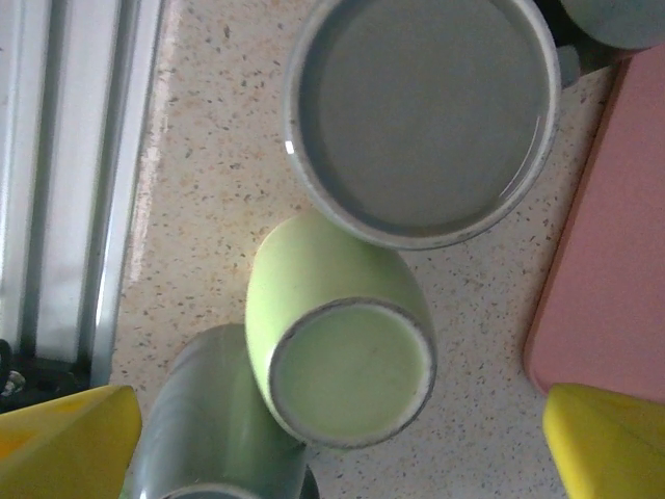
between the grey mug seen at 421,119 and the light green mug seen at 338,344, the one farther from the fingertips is the grey mug.
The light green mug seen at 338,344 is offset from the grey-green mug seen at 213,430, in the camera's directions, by 5 cm to the right, 4 cm up and 2 cm back.
